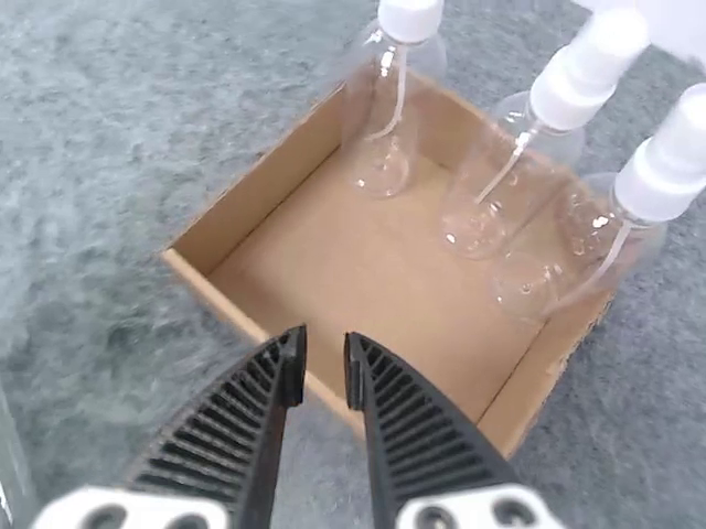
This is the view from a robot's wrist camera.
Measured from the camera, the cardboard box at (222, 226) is 23.6 centimetres away.
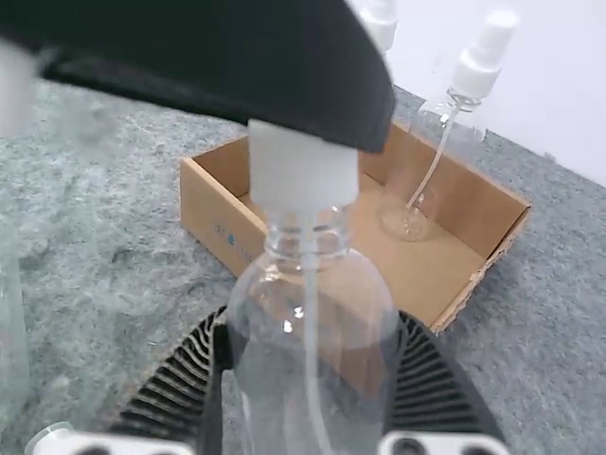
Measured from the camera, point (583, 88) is 38.3 centimetres away.
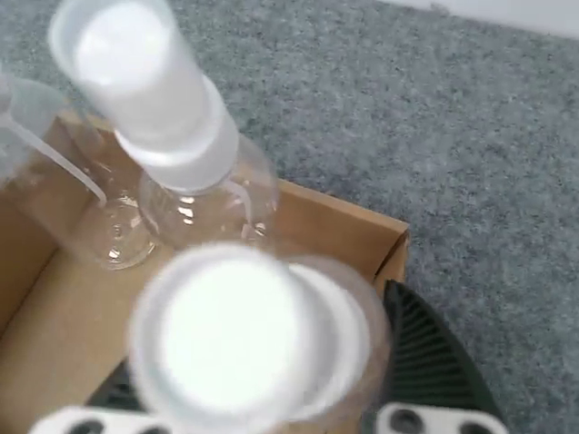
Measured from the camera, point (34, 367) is 17.9 centimetres away.
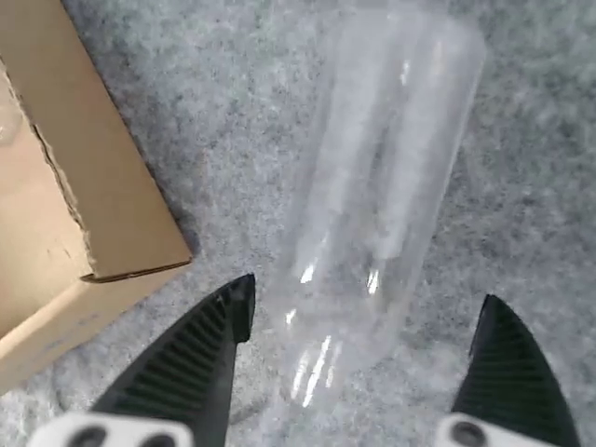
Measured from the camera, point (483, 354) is 9.7 centimetres away.
